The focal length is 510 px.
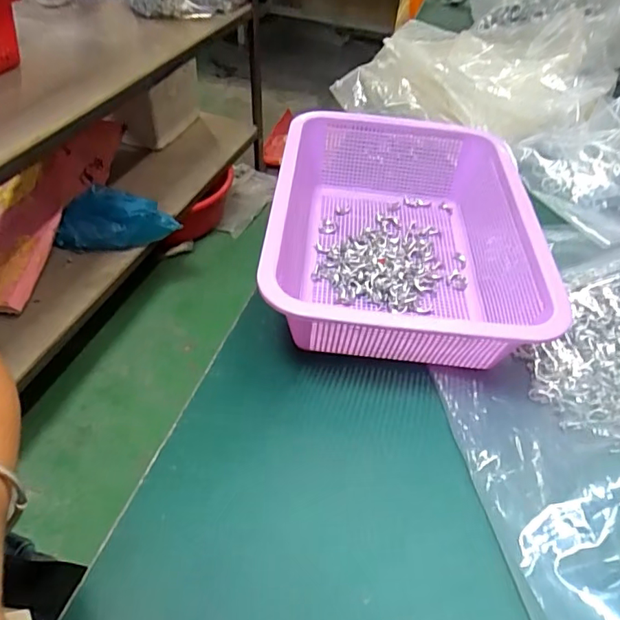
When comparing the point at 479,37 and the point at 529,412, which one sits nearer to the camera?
the point at 529,412

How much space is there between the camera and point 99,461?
3.541 feet

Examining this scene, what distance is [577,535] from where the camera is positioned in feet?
0.961

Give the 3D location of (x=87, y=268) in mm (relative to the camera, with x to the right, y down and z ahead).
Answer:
(-528, -99, 1204)

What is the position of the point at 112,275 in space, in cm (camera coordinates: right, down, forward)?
(-46.9, -8.1, 120.4)

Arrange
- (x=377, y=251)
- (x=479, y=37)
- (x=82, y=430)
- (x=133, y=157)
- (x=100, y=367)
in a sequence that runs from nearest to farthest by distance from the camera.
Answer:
(x=377, y=251)
(x=479, y=37)
(x=82, y=430)
(x=100, y=367)
(x=133, y=157)

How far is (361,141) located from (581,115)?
0.988ft

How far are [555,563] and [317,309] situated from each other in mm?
203

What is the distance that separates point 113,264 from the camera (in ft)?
3.989

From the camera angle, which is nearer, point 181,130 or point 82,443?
point 82,443

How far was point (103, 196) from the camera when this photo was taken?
119.5cm

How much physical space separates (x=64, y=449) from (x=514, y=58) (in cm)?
114.7

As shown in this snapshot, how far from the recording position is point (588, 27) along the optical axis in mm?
787

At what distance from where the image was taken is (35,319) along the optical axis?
110.6 cm

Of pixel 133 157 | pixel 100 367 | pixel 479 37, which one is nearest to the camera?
pixel 479 37

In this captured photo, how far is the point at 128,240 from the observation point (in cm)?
122.7

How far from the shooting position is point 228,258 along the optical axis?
60.40 inches

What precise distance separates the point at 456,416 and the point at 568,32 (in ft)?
2.411

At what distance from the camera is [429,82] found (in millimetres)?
631

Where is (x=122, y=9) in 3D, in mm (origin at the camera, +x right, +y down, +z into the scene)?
(-457, -734, 1238)

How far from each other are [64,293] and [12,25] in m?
0.584

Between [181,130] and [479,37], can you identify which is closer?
[479,37]

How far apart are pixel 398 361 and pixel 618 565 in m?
0.190
